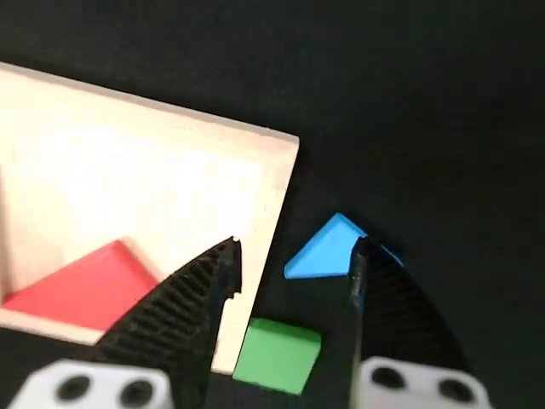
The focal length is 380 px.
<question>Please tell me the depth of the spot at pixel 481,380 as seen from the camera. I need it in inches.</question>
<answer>7.5 in</answer>
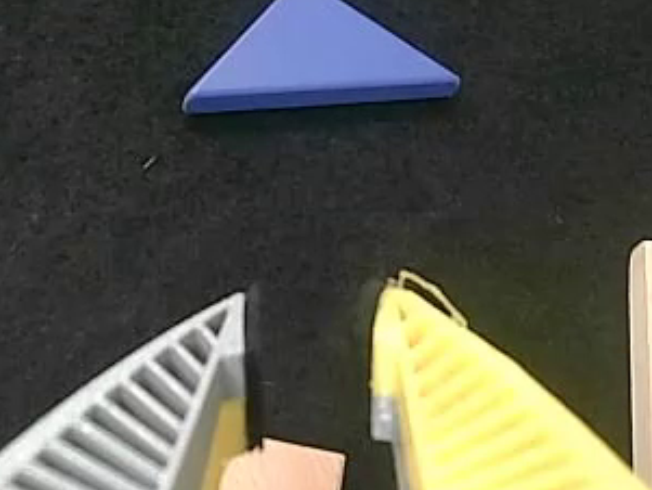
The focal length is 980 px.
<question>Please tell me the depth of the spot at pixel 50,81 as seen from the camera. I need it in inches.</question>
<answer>8.8 in</answer>
